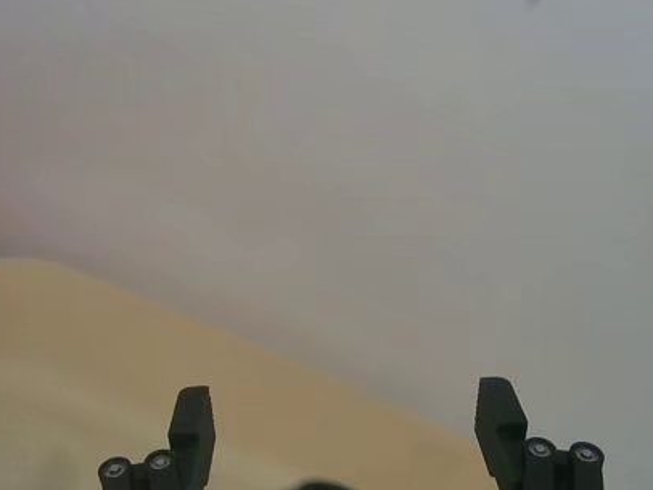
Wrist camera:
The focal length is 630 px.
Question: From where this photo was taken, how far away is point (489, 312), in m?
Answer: Looks like 0.395 metres.

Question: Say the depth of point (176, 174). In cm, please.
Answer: Approximately 36.5 centimetres.

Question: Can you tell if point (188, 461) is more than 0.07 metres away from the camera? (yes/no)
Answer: yes

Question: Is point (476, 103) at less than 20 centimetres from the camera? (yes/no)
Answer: no

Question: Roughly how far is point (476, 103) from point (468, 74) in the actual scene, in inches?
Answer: 0.6 inches or so.

